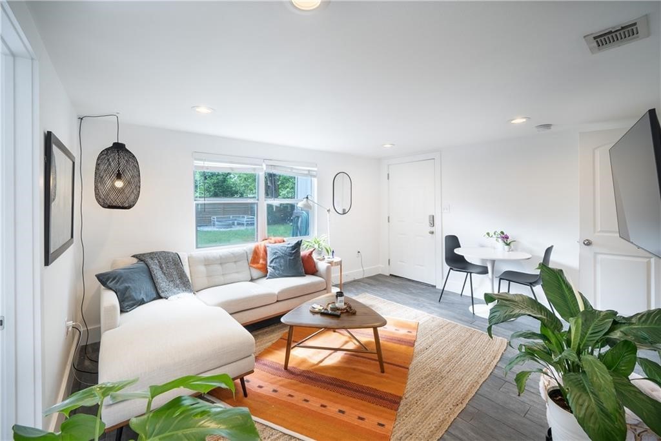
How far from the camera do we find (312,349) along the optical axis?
268cm

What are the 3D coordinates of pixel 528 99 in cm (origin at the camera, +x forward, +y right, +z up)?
(233, 161, 99)

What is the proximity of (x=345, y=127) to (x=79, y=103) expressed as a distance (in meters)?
2.38

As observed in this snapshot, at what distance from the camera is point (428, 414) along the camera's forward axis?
184cm

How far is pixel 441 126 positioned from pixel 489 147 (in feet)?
4.18

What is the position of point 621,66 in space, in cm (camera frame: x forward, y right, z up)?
(179, 181, 96)

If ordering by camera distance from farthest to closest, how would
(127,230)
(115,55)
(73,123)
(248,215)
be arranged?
(248,215) → (127,230) → (73,123) → (115,55)

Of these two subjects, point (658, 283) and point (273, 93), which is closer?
point (273, 93)

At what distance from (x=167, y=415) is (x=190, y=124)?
118 inches

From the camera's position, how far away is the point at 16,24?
1107 millimetres

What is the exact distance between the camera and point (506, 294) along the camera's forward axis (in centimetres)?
139

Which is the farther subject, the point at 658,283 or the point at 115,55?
the point at 658,283

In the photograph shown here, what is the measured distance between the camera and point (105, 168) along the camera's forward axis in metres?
2.42

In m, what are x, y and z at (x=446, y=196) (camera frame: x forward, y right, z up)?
(4.43, 1.79, 0.37)

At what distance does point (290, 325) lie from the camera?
229 cm

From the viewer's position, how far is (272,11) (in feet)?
4.17

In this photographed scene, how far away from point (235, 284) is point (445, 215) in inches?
127

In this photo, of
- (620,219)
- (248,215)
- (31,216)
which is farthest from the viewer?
(248,215)

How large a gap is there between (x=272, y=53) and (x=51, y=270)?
176 cm

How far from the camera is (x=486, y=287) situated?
13.0 feet

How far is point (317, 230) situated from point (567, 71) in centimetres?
344

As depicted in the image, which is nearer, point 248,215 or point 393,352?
point 393,352

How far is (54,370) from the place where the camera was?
1679mm
